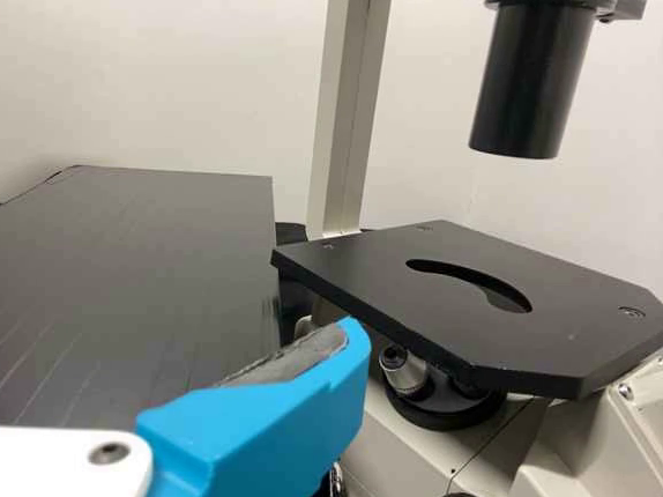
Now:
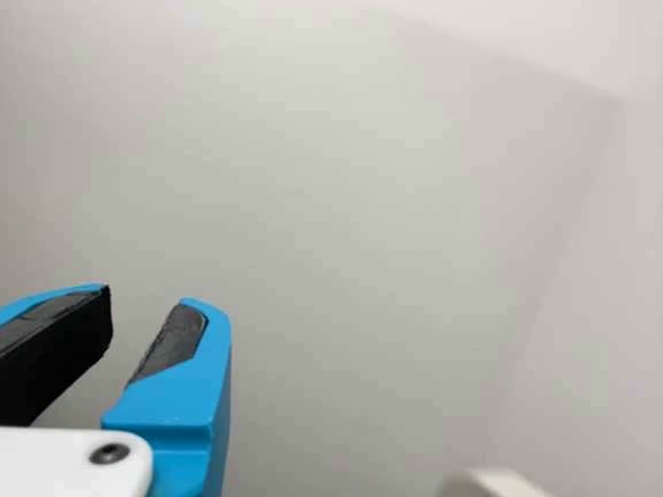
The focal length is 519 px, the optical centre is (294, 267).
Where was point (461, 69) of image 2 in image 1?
out of view
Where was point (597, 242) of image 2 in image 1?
out of view
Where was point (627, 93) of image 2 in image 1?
out of view
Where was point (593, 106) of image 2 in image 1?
out of view
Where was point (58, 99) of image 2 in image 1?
out of view
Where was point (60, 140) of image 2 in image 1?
out of view
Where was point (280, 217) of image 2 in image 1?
out of view
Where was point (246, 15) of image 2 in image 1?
out of view
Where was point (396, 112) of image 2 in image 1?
out of view
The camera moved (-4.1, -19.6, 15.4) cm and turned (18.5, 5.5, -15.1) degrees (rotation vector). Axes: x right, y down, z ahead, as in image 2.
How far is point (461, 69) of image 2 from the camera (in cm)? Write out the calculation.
Match in image 1: out of view, so can't triangulate
Depth by eye ≈ 85.8 cm
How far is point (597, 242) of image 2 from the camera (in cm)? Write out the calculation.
Match in image 1: out of view, so can't triangulate
Depth by eye ≈ 87.9 cm
